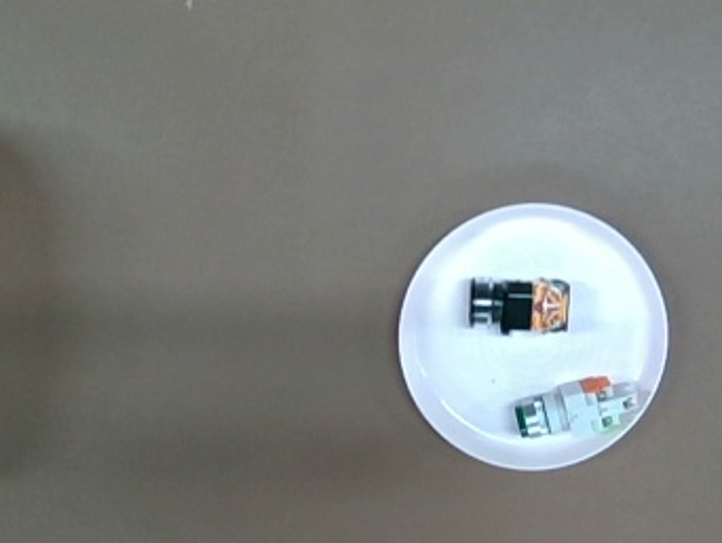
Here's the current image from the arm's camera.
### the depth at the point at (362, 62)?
Roughly 567 millimetres.

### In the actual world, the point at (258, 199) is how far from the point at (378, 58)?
Roughly 125 millimetres.

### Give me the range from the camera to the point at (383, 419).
Roughly 584 millimetres.

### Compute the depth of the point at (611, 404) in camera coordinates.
Roughly 527 millimetres.

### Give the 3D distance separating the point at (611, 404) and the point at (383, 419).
Roughly 163 millimetres.

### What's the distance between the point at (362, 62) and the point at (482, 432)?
Roughly 265 millimetres.

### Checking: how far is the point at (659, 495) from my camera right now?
Roughly 557 millimetres.

